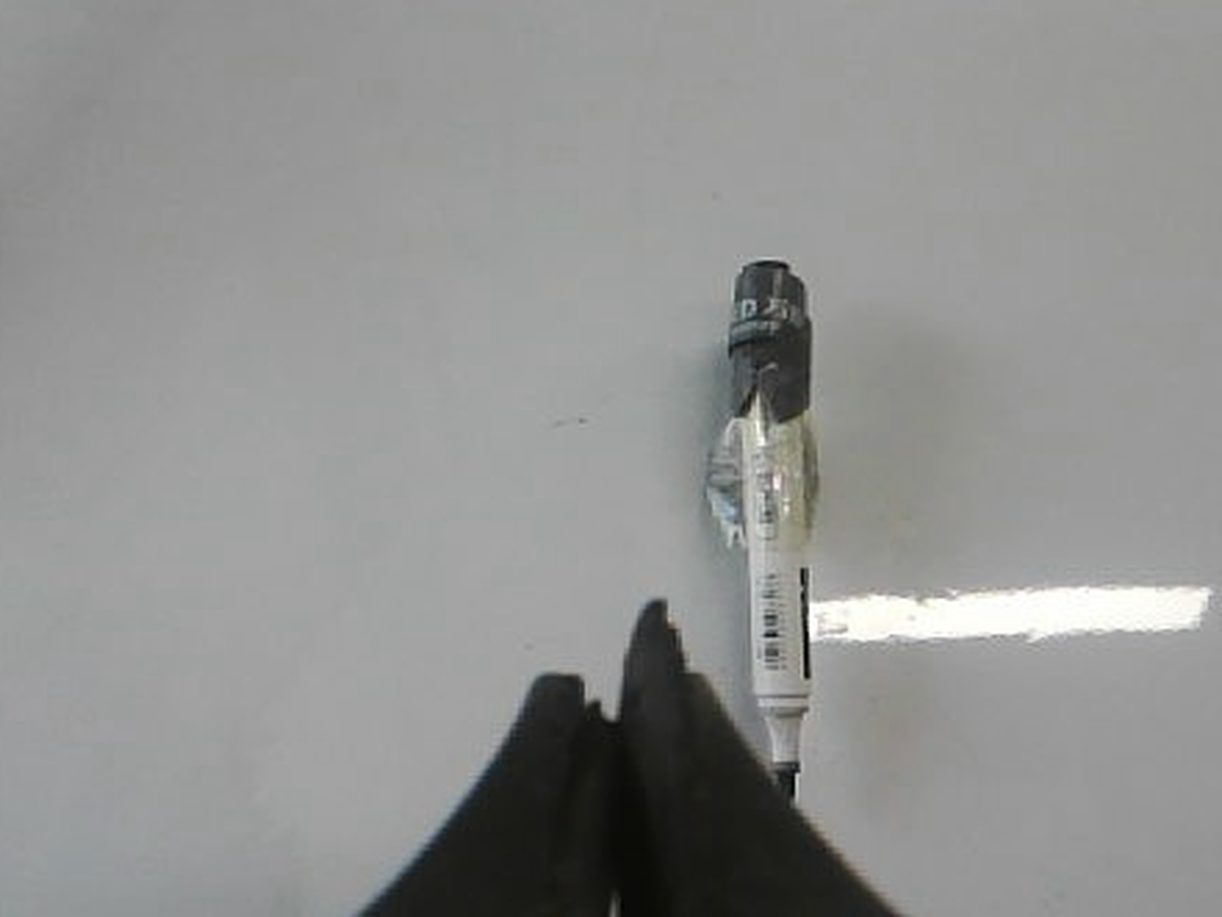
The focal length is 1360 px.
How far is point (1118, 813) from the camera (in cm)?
34.7
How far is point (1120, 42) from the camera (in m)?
0.39
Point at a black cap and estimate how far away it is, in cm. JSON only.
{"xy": [771, 350], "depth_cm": 34.1}
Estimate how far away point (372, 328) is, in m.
0.38
